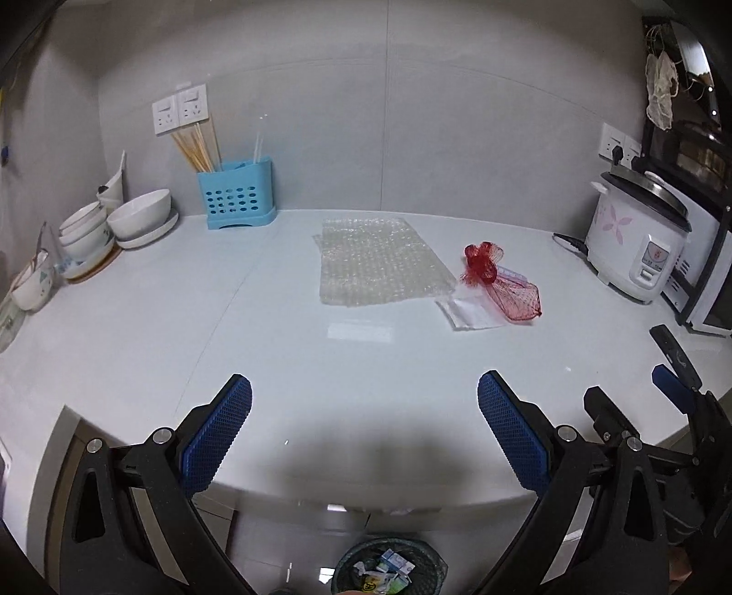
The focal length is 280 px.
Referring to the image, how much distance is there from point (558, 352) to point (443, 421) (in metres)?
0.188

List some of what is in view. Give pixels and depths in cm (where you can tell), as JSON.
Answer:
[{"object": "bin", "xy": [389, 570]}, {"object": "table", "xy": [284, 366], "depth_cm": 27.7}]

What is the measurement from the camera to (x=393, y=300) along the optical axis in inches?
14.27

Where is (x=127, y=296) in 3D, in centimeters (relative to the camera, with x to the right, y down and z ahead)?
(-41.1, -0.3, 35.8)

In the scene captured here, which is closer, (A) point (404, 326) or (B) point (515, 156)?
(A) point (404, 326)

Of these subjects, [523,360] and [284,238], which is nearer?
[523,360]

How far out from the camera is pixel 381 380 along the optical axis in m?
0.268

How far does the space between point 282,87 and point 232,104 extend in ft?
0.381

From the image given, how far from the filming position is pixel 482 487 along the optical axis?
18.0 centimetres

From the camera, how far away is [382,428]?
0.228 metres

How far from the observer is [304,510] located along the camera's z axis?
0.571 ft

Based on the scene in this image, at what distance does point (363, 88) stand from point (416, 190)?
24.1 cm

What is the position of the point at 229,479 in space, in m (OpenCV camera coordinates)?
(-0.114, 0.151, 0.179)

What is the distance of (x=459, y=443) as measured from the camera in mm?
214

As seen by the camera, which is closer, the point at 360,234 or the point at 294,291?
the point at 294,291

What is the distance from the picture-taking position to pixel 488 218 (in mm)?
582

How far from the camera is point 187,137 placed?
1.548ft

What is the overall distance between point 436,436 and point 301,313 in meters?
0.213
